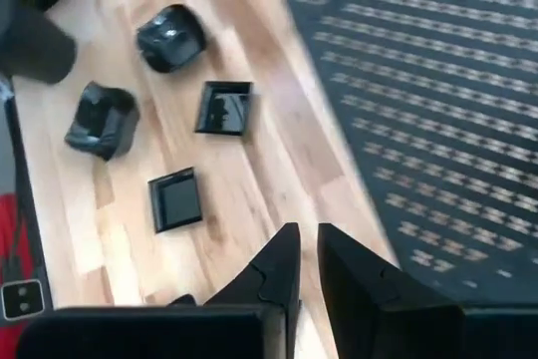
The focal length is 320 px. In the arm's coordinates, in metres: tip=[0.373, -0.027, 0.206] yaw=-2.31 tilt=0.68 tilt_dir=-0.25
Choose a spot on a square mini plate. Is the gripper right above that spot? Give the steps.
Square mini plate: at (173, 187)
Going straight down, the gripper lands at: (372, 247)
Gap right in the image ≈ -0.215 m
Gap up in the image ≈ 0.068 m
Image right, in the arm's axes = (cos(yaw), sin(yaw)) = (cos(-2.31), sin(-2.31)) = (-0.674, -0.739)
Image up, in the arm's axes = (-sin(yaw), cos(yaw)) = (0.739, -0.674)
Move = gap right · image right + gap up · image up = -0.215 · (-0.674, -0.739) + 0.068 · (0.739, -0.674) = (0.195, 0.113) m
Target = tip + move = (0.373, -0.027) + (0.195, 0.113) = (0.568, 0.086) m
Length of the move = √(0.195² + 0.113²) = 0.225 m
Lined up (within 0.02 m)? 0.225 ≥ 0.02, so no
